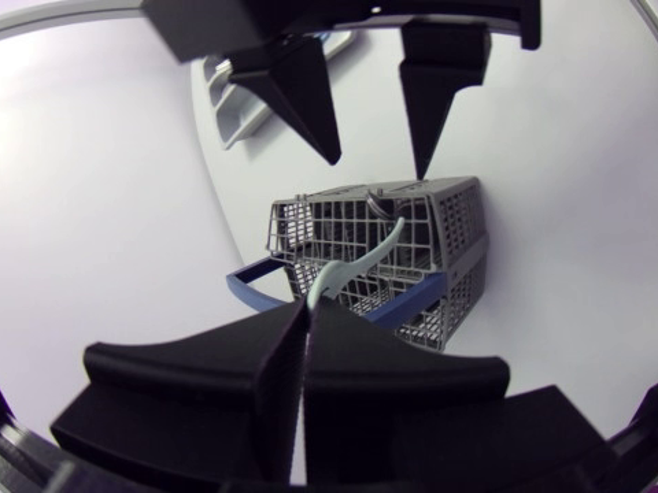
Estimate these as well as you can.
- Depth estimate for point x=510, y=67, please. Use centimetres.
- 23.2 centimetres
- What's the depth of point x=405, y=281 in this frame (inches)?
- 10.2 inches
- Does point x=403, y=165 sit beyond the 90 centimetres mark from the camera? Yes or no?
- no
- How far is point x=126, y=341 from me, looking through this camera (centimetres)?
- 56.7 centimetres
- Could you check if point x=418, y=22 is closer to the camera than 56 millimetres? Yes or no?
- no
